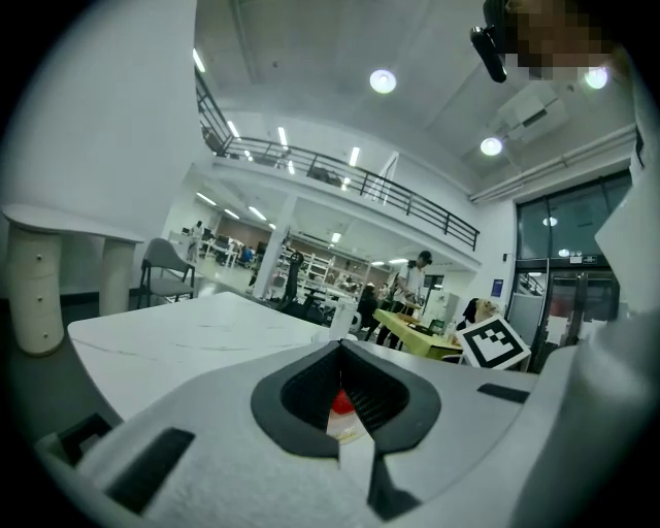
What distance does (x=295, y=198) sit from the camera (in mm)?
3080

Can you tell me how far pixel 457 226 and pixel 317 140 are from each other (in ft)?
18.059

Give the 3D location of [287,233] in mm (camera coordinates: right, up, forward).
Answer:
(-969, 621, 3101)

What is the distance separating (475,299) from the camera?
3156mm

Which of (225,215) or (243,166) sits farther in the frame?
(225,215)

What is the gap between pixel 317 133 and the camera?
4489mm

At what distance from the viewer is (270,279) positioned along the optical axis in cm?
303.3

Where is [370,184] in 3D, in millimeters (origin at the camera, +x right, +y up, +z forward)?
(959, 2102, 3794)

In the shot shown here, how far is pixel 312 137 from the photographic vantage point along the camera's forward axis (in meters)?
4.708

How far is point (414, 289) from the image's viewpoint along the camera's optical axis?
7.256 ft

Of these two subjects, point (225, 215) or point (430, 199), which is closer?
point (430, 199)

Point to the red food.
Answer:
(339, 403)

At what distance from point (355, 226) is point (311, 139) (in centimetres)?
383.6

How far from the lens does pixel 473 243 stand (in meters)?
3.794

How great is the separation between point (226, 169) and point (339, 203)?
2.884 metres

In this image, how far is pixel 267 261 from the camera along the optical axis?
292.2cm

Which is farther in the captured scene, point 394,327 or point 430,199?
point 430,199

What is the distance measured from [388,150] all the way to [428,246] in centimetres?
352.0
